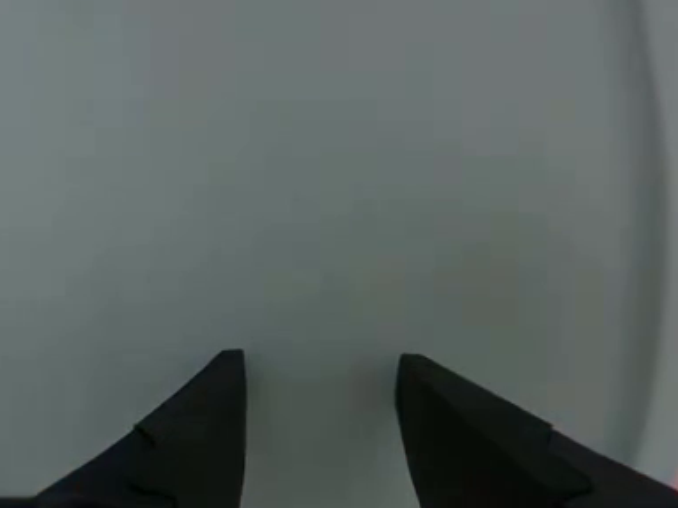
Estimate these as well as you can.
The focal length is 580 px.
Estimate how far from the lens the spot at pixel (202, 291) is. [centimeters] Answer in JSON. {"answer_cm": 13.9}
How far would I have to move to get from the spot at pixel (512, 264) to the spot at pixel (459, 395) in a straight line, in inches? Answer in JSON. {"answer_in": 2.7}
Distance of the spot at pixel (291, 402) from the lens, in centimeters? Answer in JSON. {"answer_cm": 14.0}
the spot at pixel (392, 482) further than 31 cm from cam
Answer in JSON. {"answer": false}
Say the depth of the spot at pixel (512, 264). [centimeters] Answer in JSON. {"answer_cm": 14.7}
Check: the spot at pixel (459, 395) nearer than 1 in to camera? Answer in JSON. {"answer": false}
